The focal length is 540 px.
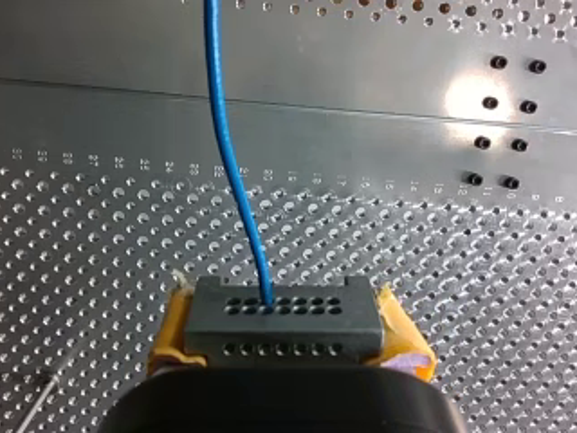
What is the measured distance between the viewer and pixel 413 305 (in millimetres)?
477

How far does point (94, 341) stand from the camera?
0.479 m

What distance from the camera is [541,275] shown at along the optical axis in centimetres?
47.3

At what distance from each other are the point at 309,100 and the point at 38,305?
0.289 metres

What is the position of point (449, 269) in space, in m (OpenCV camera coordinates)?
(0.138, 0.046, 0.468)

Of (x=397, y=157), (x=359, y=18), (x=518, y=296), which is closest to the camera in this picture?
(x=359, y=18)

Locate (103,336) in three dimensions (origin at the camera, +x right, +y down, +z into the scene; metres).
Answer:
(-0.164, 0.106, 0.475)

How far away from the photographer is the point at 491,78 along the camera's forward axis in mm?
424

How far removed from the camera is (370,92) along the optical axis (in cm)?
42.4

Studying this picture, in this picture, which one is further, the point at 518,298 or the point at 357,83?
the point at 518,298

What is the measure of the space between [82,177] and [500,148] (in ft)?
1.102

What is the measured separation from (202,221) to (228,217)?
0.83 inches

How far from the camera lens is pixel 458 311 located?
480 mm

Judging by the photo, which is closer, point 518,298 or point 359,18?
point 359,18

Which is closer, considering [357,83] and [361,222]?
[357,83]

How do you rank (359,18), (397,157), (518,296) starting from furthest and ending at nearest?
(518,296) > (397,157) > (359,18)

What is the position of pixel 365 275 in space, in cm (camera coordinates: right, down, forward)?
(6.6, 5.0, 46.7)

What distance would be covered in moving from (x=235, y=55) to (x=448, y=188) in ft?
0.656

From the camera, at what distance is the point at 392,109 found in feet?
1.404

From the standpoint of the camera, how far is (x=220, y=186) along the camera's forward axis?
0.441m

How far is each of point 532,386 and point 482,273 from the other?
0.127 metres

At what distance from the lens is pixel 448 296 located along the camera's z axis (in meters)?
0.475

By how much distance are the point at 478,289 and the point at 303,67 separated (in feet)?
0.789
